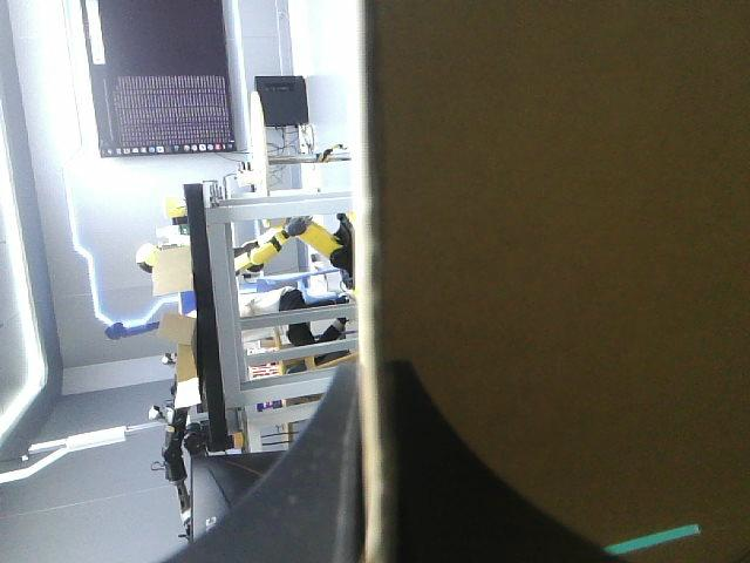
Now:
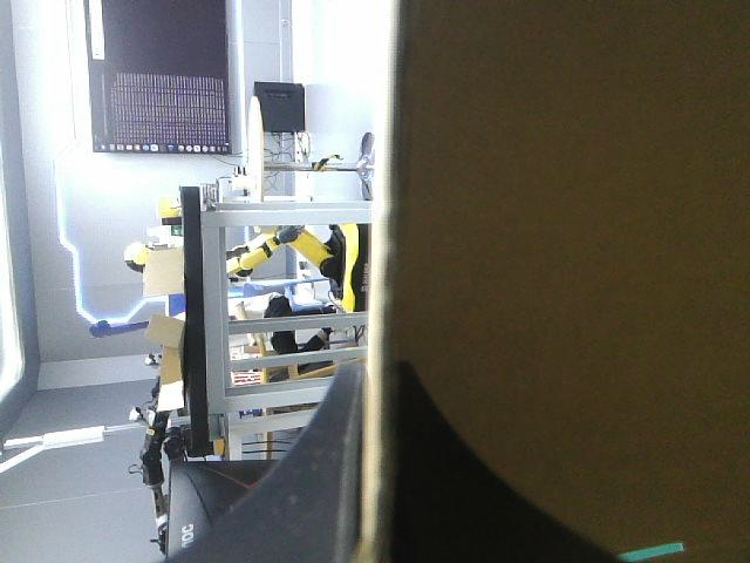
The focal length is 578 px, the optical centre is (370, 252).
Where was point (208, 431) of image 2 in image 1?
[226, 425]
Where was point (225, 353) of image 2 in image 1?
[238, 348]
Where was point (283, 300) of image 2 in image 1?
[296, 293]
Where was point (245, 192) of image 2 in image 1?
[253, 188]
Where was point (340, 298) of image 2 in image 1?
[352, 288]
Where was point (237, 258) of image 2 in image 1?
[247, 254]
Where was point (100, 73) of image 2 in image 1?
[101, 78]
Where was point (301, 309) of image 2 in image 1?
[315, 301]
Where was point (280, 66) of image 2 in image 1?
[280, 59]
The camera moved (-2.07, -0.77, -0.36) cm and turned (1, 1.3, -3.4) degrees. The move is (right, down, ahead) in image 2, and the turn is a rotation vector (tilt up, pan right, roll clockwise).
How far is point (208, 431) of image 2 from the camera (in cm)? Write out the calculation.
Match in image 1: (226, 425)
Lens distortion: small
Corrected for the turn = (226, 425) rotated by (-1, -1.3, 3.4) degrees = (201, 428)
Disparity in x = 201 − 208 = -7 px, too small to triangulate
Depth ≈ 178.4 cm
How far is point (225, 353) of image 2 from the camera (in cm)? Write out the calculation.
Match in image 1: (238, 348)
Lens distortion: small
Corrected for the turn = (238, 348) rotated by (-1, -1.3, 3.4) degrees = (218, 350)
Disparity in x = 218 − 225 = -7 px, too small to triangulate
Depth ≈ 180.4 cm
